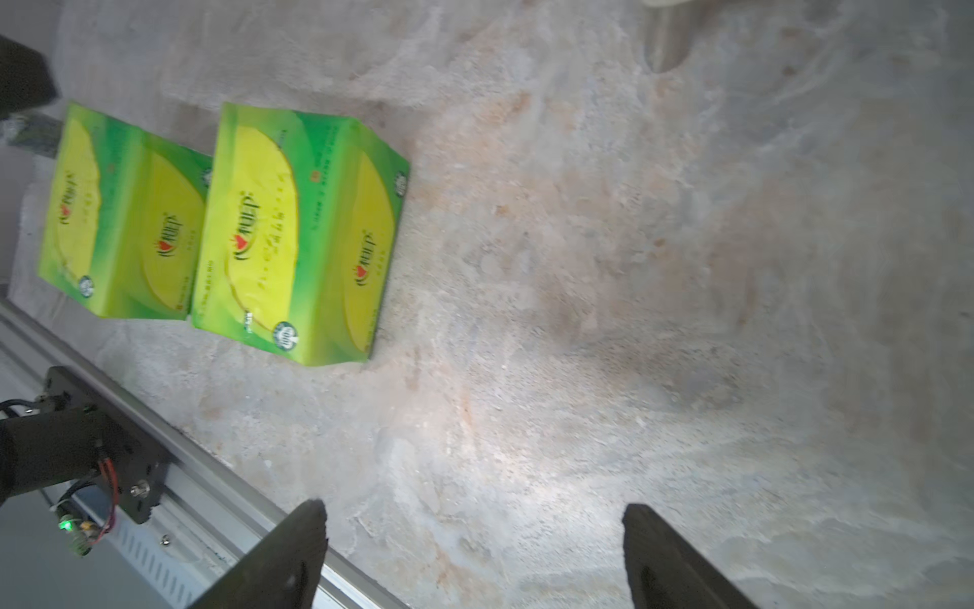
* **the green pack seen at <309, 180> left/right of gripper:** left
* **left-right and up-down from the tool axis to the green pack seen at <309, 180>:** 3.8 inches left / 2.7 inches up
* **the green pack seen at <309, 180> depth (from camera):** 7.7 inches
